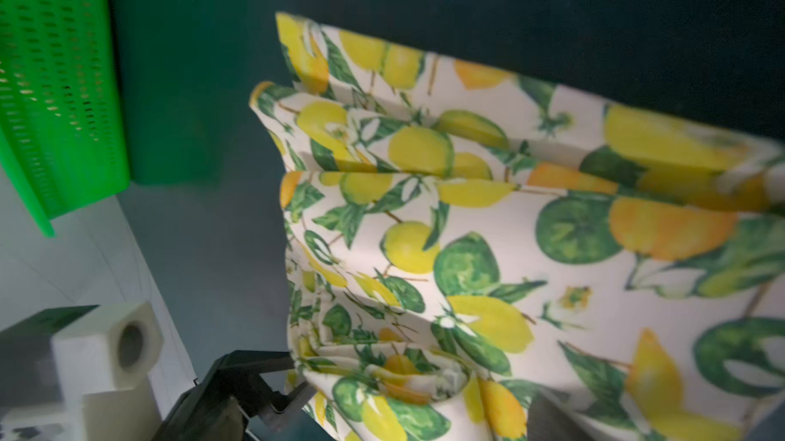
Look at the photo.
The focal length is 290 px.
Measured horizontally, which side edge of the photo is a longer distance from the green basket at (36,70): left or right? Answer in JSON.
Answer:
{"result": "right"}
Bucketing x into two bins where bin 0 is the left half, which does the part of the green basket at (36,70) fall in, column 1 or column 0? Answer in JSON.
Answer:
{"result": "column 0"}
